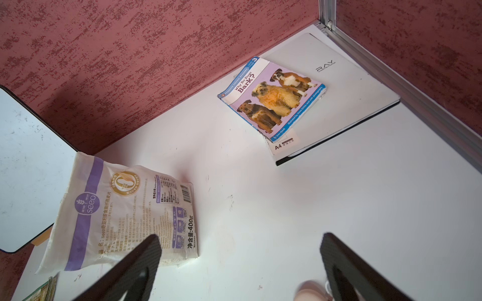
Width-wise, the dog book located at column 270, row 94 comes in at 152 mm.
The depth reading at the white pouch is 262 mm.
